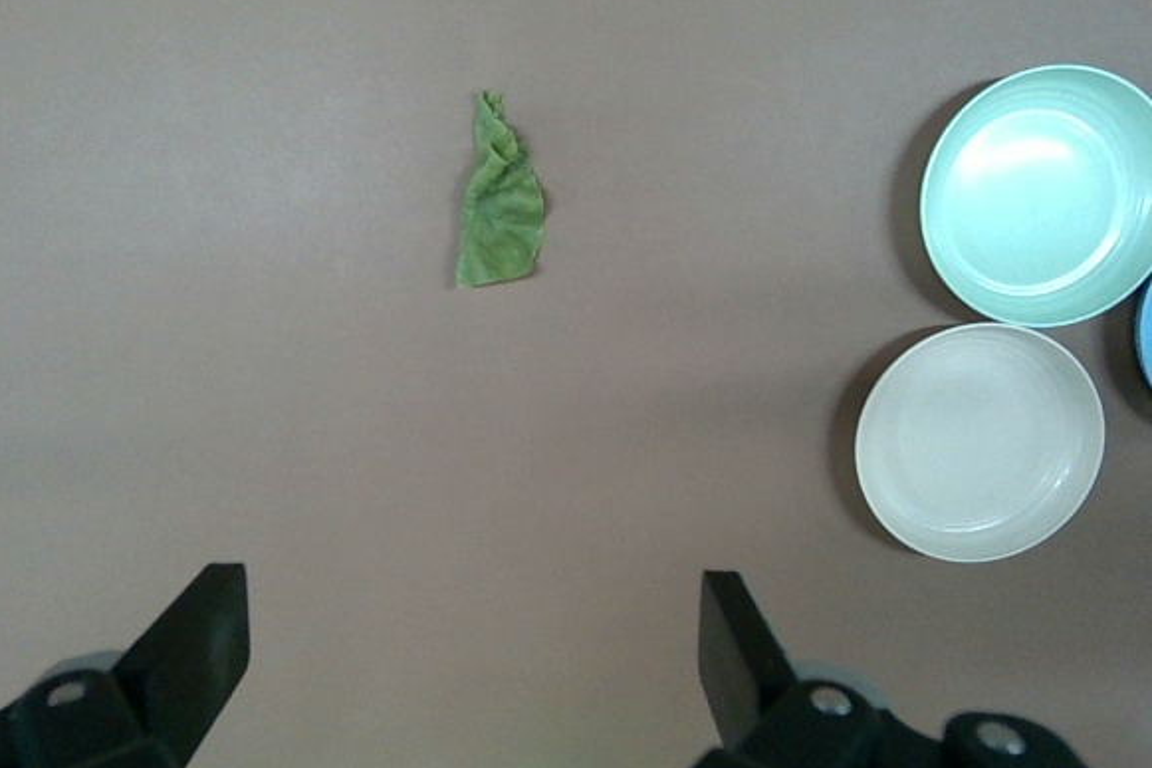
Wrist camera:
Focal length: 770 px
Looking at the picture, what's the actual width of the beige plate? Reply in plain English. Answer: Just about 195 millimetres.
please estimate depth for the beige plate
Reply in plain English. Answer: Somewhere near 625 millimetres.
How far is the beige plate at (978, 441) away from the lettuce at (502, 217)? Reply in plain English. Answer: Straight line: 429 millimetres.
